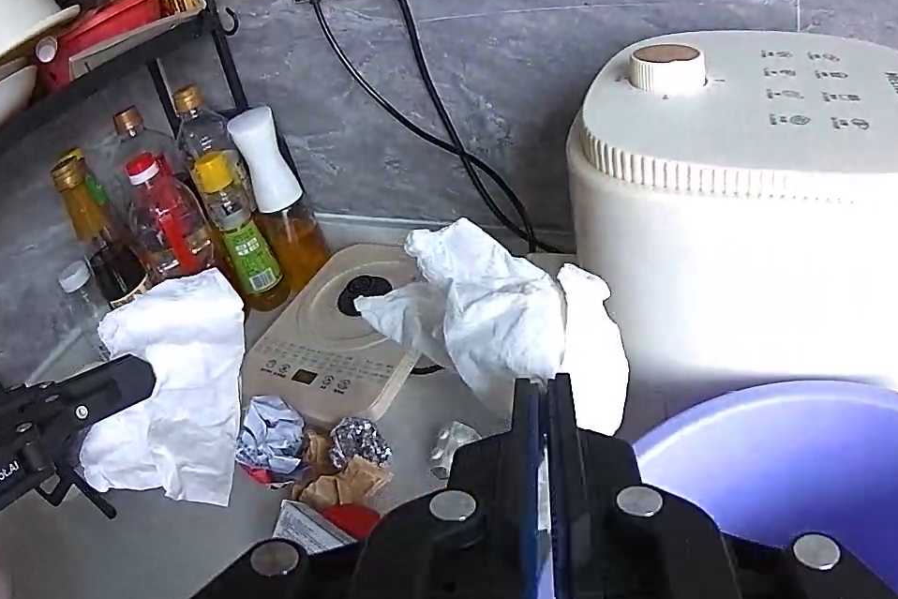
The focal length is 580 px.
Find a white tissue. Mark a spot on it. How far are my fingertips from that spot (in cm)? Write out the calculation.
Where the fingertips would meet: at (538, 401), depth ≈ 12.9 cm
White tissue: at (485, 312), depth ≈ 13.9 cm
Ahead = object depth - fingertip depth = 13.9 - 12.9 = 1.0 cm
Right of the fingertips ≈ -1.3 cm
Down from the fingertips ≈ -2.0 cm
Total distance = sqrt(ahead^2 + right^2 + down^2) = sqrt(1.0^2 + (-1.3)^2 + (-2.0)^2) = 2.6 cm
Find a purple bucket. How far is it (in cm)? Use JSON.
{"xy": [886, 473], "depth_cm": 20.6}
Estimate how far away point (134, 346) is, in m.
0.20
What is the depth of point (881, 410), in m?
0.20
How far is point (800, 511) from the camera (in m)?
0.24
